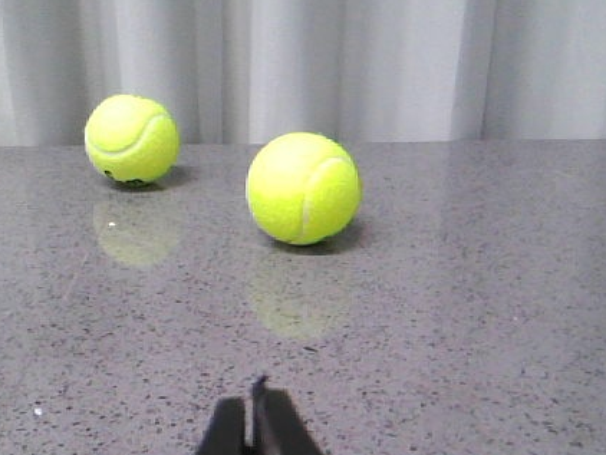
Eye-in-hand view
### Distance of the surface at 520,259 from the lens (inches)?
16.7 in.

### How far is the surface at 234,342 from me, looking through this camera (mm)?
322 mm.

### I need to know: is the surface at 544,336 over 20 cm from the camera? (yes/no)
Yes.

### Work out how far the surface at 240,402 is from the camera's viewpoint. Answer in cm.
10.6 cm.

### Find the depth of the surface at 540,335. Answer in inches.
13.5 in.

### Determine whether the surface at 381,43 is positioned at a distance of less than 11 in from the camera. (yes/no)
No.

